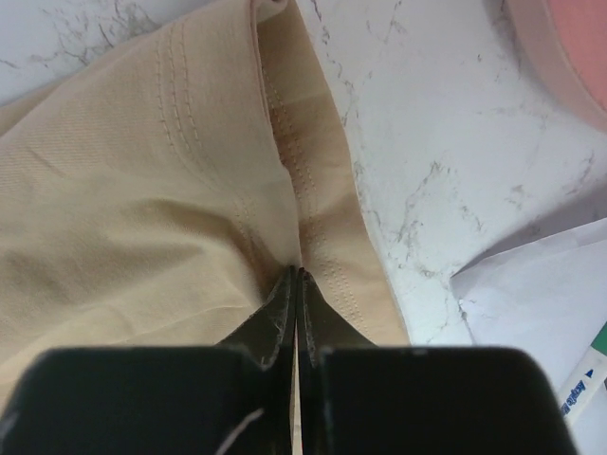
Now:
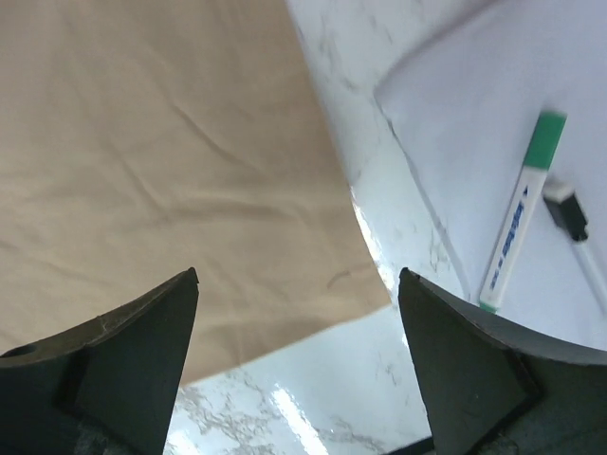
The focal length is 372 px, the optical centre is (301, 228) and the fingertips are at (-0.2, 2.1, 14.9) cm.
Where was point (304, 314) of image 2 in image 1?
out of view
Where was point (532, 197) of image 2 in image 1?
[596, 381]
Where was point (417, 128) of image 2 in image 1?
[494, 322]
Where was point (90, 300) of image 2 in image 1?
out of view
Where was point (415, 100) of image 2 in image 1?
[499, 296]
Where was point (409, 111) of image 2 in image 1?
[489, 304]
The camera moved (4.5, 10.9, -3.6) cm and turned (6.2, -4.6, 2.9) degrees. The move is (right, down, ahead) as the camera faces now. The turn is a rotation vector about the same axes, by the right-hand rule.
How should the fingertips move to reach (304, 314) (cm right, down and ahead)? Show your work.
Match in image 1: out of view, so can't triangulate
Depth: about 23.5 cm
Right of the camera = (x - centre x) * depth / focal length = (304 - 301) * 23.5 / 372 = 0.2 cm
Down from the camera = (y - centre y) * depth / focal length = (314 - 228) * 23.5 / 372 = 5.4 cm
Offset = (right, down, depth) - fingertips = (0.2, 5.4, 23.5) - (-0.2, 2.1, 14.9) = (0.4, 3.3, 8.6) cm
Would the fingertips close on that exact spot? no
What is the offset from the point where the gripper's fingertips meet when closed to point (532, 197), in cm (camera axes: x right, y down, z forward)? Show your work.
Match in image 1: (596, 381)
Lens distortion: small
Without the rotation = (596, 381) rotated by (-6.2, 4.6, -2.9) degrees = (676, 426)
Parallax in y = 426 - 197 = 229 px
Pixels from centre = 426 - 228 = 198 px
Depth = (focal length * move down - pixels from centre * move ahead) / parallax = (372 * 10.9 - 198 * (-3.6)) / 229 = (4054.8 - (-712.8)) / 229 = 4767.6 / 229 = 20.8 cm
Right of the camera: about 13.1 cm
Down from the camera: about -1.7 cm
Offset = (right, down, depth) - fingertips = (13.1, -1.7, 20.8) - (-0.2, 2.1, 14.9) = (13.3, -3.8, 5.9) cm
Would the fingertips close on that exact spot? no
